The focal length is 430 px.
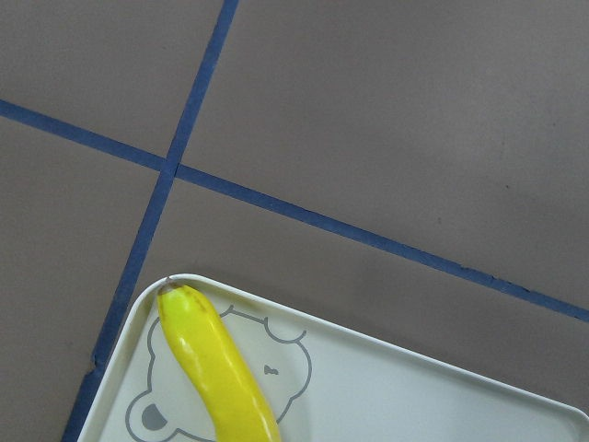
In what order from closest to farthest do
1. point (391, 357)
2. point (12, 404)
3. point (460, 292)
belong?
point (12, 404) < point (391, 357) < point (460, 292)

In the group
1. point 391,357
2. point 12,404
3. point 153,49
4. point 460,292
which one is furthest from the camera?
point 460,292

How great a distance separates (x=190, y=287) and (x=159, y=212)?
55 millimetres

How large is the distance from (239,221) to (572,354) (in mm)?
302

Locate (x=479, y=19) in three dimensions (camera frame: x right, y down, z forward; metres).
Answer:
(0.160, -0.176, 0.368)

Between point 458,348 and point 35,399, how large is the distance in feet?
0.970

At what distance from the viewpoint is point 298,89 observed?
321 millimetres

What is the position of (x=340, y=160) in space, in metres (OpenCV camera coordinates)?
(0.035, -0.048, 0.324)

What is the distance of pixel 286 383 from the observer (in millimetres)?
296

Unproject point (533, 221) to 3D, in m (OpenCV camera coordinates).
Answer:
(0.202, -0.002, 0.362)

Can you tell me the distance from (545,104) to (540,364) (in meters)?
0.223

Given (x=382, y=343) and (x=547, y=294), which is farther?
(x=547, y=294)

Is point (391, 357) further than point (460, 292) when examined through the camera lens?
No

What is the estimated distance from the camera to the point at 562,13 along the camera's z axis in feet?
1.287

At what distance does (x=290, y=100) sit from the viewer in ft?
1.045

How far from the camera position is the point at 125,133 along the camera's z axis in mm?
287

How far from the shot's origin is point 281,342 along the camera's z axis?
297 millimetres

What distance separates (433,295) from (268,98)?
0.196 meters

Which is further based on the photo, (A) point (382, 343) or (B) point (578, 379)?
(B) point (578, 379)

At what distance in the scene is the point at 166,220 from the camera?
289mm

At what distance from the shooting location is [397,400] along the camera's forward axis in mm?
315

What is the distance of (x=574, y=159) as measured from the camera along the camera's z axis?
0.379 m

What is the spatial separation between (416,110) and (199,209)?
0.189 meters
